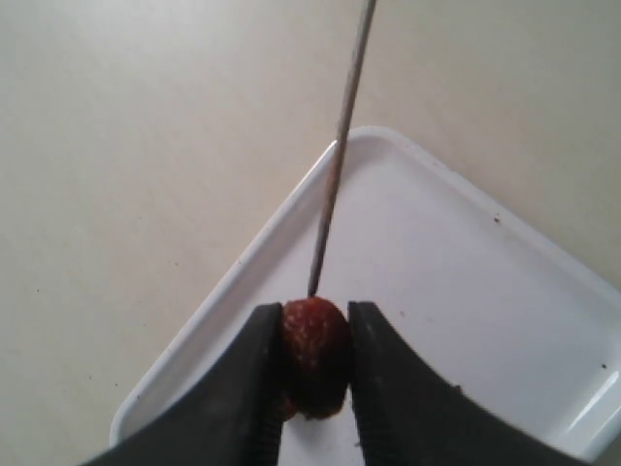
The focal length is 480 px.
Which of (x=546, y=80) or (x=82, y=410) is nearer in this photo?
(x=546, y=80)

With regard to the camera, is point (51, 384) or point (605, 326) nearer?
point (605, 326)

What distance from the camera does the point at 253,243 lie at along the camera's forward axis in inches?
10.91

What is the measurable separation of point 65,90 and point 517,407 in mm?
343

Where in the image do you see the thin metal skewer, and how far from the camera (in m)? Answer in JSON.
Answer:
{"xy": [335, 165], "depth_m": 0.273}

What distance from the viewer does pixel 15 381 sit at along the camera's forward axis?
0.324 meters

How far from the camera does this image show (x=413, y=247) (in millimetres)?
257

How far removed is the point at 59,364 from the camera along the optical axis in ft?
1.033

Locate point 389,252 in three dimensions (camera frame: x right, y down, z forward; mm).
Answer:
(44, 23, 261)

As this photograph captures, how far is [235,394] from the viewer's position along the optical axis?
0.077m

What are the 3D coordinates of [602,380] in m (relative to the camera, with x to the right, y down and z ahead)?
(0.138, 0.079, 0.227)

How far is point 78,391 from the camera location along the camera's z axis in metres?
0.308

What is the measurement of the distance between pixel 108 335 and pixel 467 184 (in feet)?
0.777

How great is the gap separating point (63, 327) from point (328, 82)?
0.233 meters

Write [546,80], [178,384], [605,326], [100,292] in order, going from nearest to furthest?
[605,326] < [546,80] < [178,384] < [100,292]

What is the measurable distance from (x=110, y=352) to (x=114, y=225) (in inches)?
3.17

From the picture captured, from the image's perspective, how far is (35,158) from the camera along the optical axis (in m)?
0.340

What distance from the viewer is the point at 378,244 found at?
263mm

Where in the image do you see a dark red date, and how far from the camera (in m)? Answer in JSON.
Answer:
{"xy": [315, 340], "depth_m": 0.106}
